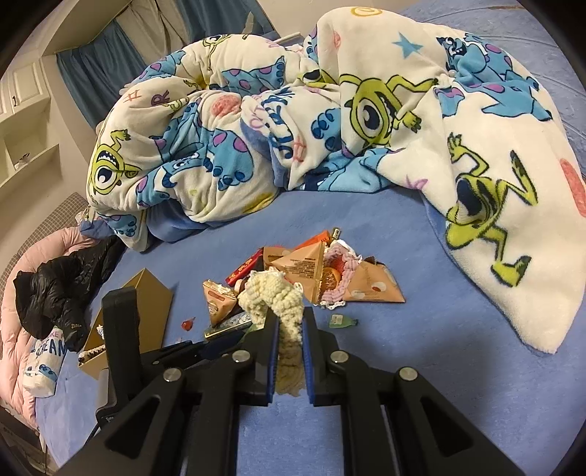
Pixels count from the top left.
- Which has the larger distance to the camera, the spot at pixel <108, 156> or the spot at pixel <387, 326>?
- the spot at pixel <108, 156>
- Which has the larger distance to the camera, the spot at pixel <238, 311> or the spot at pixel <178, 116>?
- the spot at pixel <178, 116>
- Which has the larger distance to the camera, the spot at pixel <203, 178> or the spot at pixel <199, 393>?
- the spot at pixel <203, 178>
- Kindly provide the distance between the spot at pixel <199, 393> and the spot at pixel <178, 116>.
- ~596 mm
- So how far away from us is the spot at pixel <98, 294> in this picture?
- ~721 mm
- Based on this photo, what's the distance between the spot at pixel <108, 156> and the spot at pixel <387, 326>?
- ~640 mm
